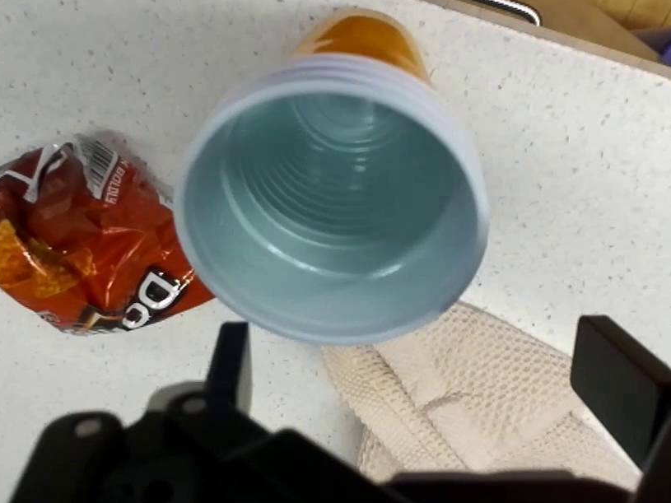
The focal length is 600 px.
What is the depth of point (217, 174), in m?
0.210
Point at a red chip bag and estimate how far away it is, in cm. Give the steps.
Position in the image: (72, 240)
Edges: (16, 159), (102, 332)
Size in pixels = sqrt((102 - 16)**2 + (332 - 159)**2) = 193 px
Real size ~ 9.6 cm
Distance = focal length * real size / size in pixels = 600 * 9.6 / 193 = 29.8 cm
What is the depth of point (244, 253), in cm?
21.8
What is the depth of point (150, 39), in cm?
30.0
